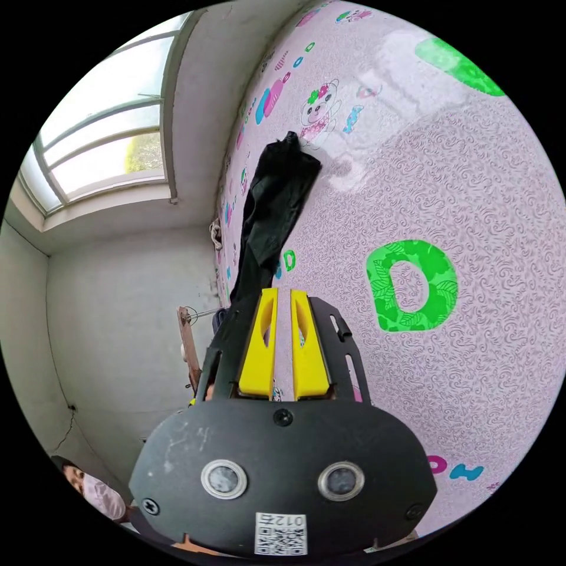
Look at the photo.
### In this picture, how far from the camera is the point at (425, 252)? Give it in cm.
12 cm

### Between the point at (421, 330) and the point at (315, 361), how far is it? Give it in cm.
13 cm

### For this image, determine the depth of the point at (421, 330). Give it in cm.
13 cm

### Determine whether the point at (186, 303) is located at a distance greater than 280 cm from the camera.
No

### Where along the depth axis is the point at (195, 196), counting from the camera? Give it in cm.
132 cm

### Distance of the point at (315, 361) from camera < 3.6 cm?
No

